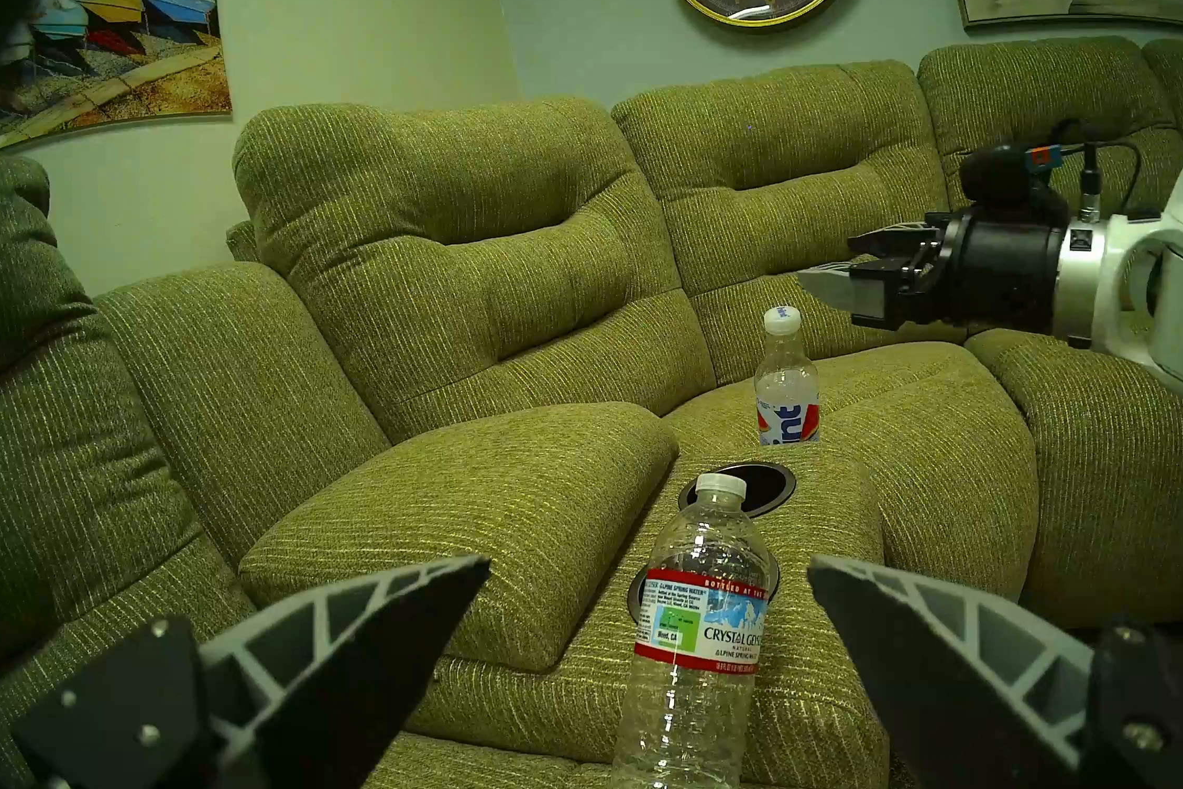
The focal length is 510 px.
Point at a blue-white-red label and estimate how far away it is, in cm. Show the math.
Position in the image: (700, 621)
Edge pixels: (640, 611), (762, 631)
Size in pixels = √((762 - 640)² + (631 - 611)²) = 124 px
Real size ≈ 5.9 cm
Distance = focal length × real size / size in pixels = 510 × 5.9 / 124 = 24.3 cm
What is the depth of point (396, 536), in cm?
35.3
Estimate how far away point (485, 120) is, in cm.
81.6
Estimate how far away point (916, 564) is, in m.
0.549
